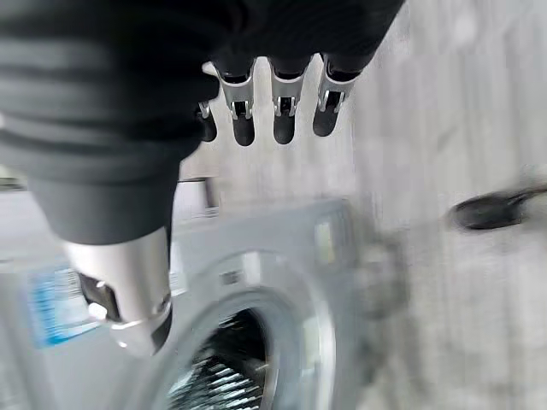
far object the surface at (273, 184) vs the surface at (361, 100) = surface at (273, 184)
the surface at (188, 317) depth value (cm) = 34.3
the surface at (405, 341) z-depth (cm) = 64.6
